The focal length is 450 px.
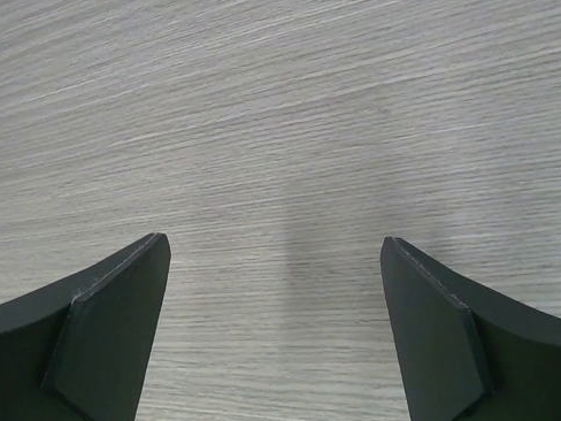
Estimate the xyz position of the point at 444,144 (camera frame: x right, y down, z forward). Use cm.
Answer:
(8.0, -3.2, 21.8)

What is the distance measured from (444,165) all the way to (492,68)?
52 millimetres

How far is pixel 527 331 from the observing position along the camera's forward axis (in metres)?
0.074

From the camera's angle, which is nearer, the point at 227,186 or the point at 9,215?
the point at 227,186

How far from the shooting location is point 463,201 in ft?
0.693

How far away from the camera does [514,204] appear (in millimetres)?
203

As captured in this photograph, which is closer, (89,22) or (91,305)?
(91,305)

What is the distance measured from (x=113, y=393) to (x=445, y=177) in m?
0.172

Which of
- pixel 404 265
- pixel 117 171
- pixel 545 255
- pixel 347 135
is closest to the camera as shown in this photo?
pixel 404 265

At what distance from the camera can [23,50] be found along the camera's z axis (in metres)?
0.353

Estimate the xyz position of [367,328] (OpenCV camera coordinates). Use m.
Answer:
(0.042, 0.057, 0.221)

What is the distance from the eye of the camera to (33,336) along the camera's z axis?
0.072 m

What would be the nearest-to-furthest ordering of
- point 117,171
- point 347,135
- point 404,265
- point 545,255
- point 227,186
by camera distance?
point 404,265 → point 545,255 → point 347,135 → point 227,186 → point 117,171

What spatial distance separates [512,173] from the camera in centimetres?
20.5

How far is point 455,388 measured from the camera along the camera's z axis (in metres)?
0.089

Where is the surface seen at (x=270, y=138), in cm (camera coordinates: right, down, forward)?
(-0.6, -4.1, 25.6)

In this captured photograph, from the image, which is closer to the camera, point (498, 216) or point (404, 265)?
point (404, 265)

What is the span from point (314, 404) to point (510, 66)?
0.190 meters

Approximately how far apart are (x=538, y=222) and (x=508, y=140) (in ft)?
0.130

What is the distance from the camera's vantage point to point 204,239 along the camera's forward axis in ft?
0.865

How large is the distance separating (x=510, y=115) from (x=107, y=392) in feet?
0.657

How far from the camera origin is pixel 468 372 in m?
0.083

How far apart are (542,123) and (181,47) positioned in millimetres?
215
